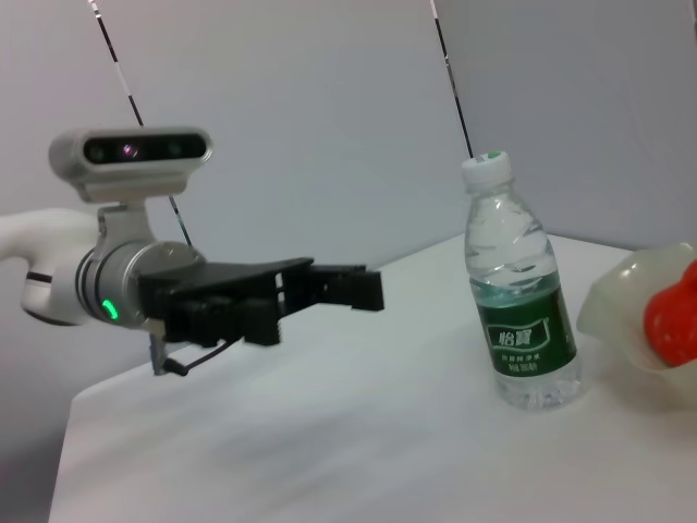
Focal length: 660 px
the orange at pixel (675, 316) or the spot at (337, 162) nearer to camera I'd say the orange at pixel (675, 316).
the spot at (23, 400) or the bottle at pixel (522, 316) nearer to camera I'd say the bottle at pixel (522, 316).
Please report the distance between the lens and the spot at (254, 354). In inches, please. Depth: 29.1 inches.
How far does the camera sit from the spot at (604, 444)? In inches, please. Roughly 16.2 inches from the viewpoint.
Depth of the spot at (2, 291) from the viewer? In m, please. Roughly 0.775 metres.
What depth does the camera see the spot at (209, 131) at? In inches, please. Close to 31.9 inches.
